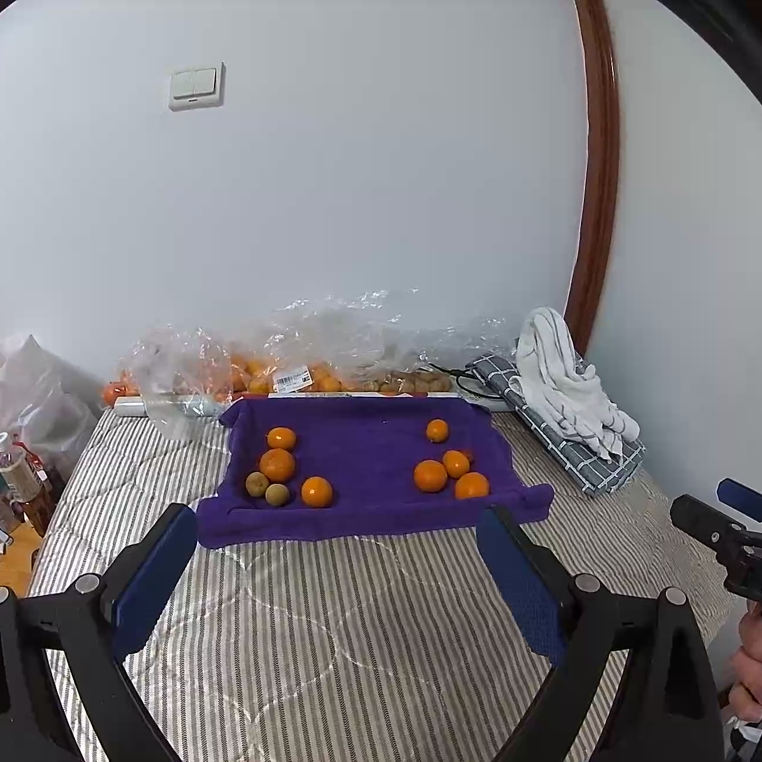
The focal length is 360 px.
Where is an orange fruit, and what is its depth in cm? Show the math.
Pixel: (276, 464)
Endpoints: (265, 452), (290, 477)
Apparent span = sqrt((290 - 265)^2 + (477 - 452)^2) = 35 px
Real span: about 4.0 cm
Depth = focal length * real span / apparent span = 360 * 4.0 / 35 = 41.1 cm
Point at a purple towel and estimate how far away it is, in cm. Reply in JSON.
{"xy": [367, 445], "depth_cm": 48.1}
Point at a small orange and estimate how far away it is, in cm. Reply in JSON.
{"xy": [315, 490], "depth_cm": 37.4}
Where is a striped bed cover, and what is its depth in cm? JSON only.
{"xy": [341, 649], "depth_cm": 25.3}
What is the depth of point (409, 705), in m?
0.21
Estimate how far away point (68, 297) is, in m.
0.51
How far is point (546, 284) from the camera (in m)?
0.66
